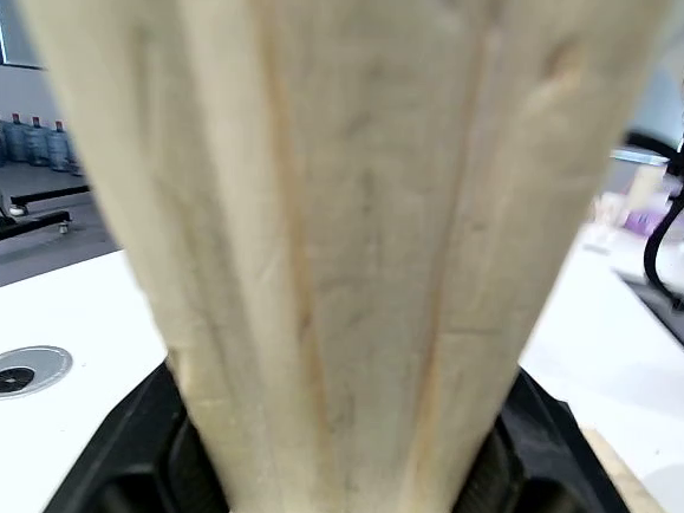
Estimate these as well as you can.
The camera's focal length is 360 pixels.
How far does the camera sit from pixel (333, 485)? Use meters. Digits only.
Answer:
0.059
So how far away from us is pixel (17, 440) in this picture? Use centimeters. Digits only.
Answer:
20.7
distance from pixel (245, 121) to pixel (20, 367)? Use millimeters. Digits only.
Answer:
311
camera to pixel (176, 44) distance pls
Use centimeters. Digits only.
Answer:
6.3
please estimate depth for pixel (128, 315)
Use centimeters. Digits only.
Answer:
33.9
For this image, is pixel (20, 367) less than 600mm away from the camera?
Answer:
yes
